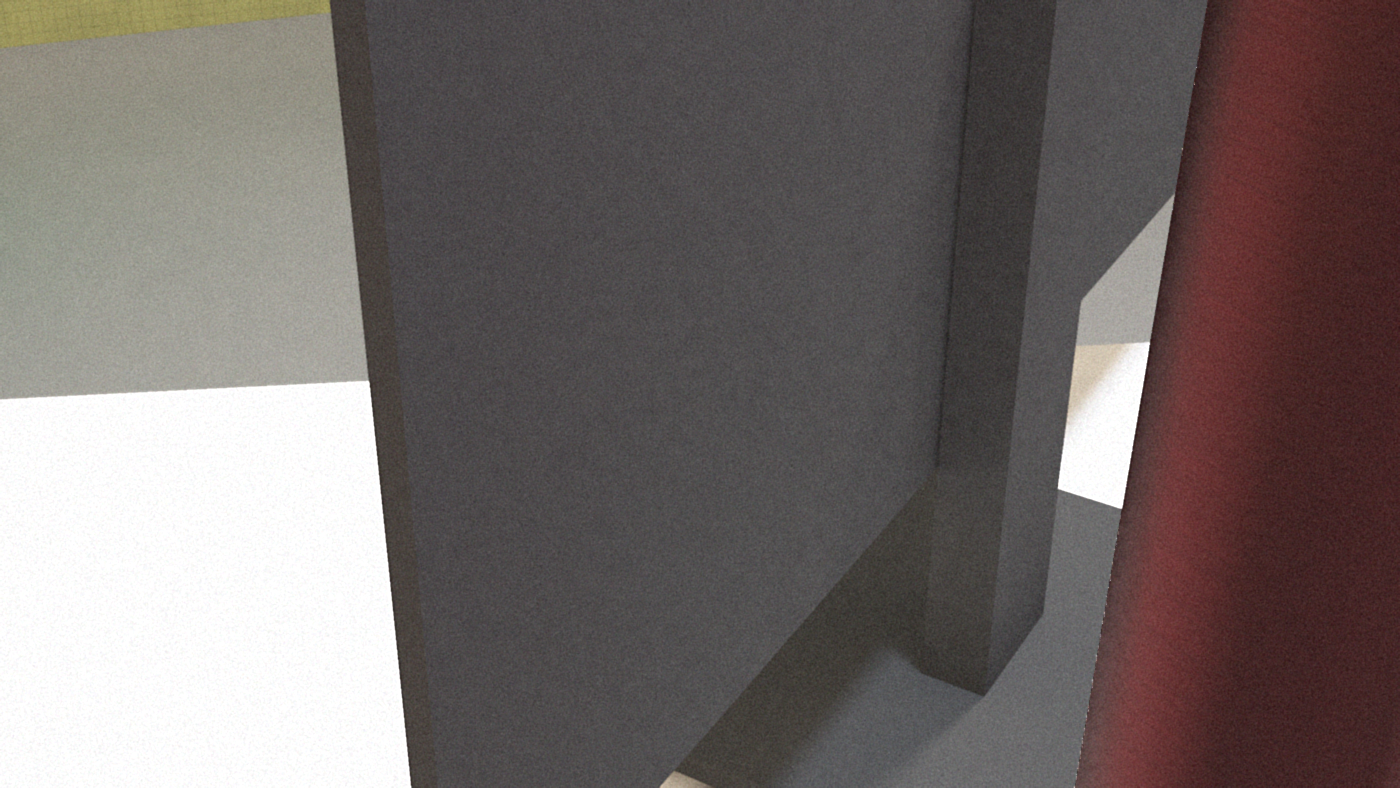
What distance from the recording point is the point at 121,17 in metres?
3.19

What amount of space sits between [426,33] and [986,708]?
1.382 feet

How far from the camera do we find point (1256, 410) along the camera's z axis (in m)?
0.20

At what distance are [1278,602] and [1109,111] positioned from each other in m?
0.55

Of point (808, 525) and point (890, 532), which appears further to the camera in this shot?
point (890, 532)

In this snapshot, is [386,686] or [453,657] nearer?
[453,657]

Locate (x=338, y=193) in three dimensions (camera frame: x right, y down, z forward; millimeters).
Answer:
(-495, -275, 2732)

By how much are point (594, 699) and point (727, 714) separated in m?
0.22

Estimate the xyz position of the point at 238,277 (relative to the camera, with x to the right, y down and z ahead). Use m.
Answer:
(-0.586, -0.148, 2.533)

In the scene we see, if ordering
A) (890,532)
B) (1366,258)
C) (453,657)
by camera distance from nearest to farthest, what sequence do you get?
(1366,258)
(453,657)
(890,532)

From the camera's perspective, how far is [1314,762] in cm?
22.3

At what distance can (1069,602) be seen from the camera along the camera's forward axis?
76.3 centimetres

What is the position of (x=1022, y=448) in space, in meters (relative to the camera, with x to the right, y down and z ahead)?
(0.109, 0.018, 0.672)

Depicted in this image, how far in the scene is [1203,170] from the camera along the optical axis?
0.20 metres

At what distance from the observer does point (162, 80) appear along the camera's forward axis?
120.12 inches

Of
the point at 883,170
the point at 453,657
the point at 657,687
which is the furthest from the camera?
the point at 883,170

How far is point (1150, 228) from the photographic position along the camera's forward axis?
2.65m

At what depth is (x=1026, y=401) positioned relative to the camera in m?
0.66

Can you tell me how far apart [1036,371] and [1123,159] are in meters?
0.15

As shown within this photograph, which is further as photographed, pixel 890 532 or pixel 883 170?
pixel 890 532

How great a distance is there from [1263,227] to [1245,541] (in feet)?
0.12

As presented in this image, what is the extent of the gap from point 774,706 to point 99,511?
0.31 m

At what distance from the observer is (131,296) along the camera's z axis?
249.2 cm
